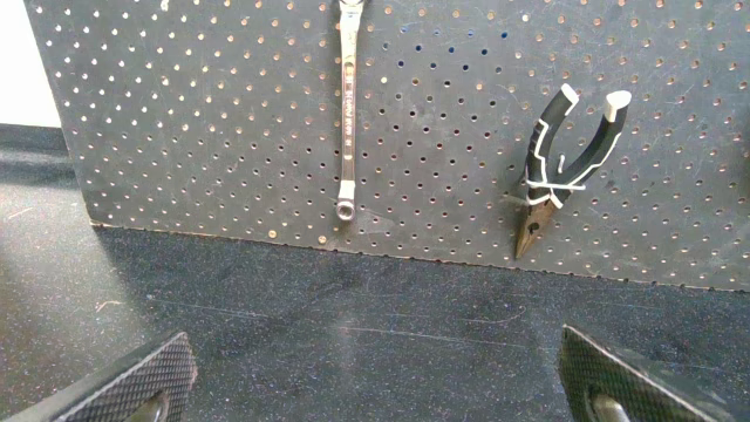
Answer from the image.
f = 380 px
the silver wrench distance from lens: 12 inches
fingertip-to-pliers at pixel (553, 186) lateral offset: Right by 5 inches
EE-frame vertical error the silver wrench: Up by 2 inches
offset to the pegboard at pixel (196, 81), gripper frame: Left by 7 inches, up by 1 inch and forward by 11 inches
